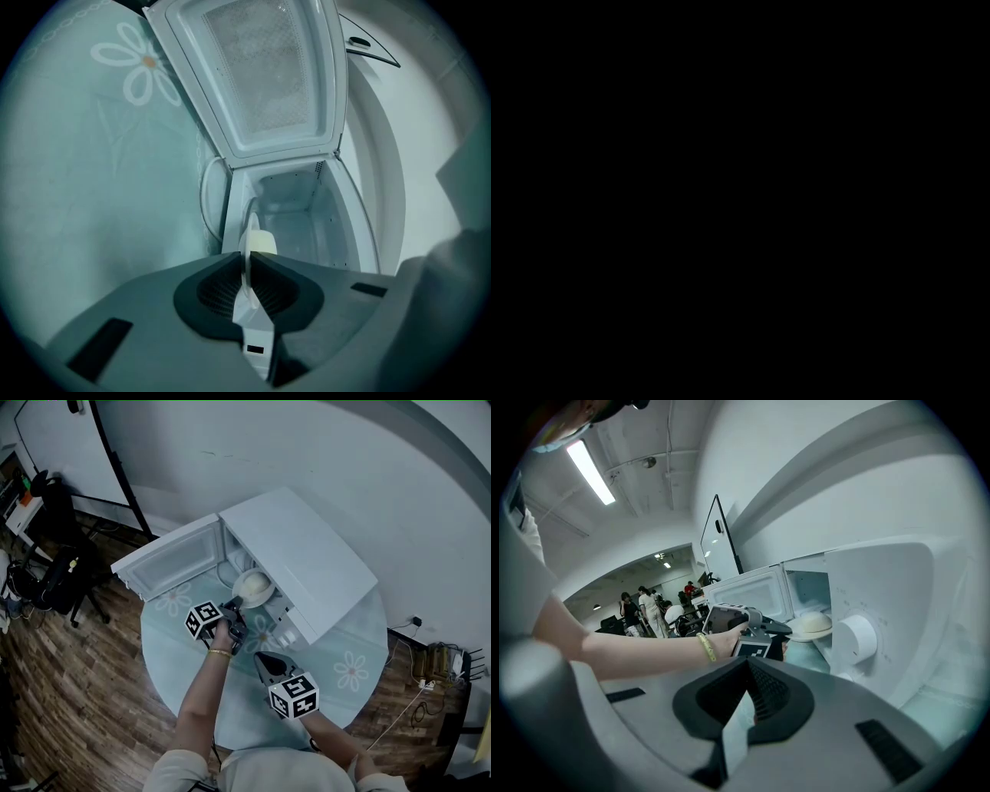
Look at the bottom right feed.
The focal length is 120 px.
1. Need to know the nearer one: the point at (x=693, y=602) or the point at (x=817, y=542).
the point at (x=817, y=542)
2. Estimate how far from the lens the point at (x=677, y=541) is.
approximately 2384 mm
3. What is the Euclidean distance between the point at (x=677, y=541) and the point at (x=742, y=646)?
approximately 3128 mm
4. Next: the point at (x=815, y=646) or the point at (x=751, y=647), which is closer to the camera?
the point at (x=751, y=647)
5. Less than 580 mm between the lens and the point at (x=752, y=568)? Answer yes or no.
no
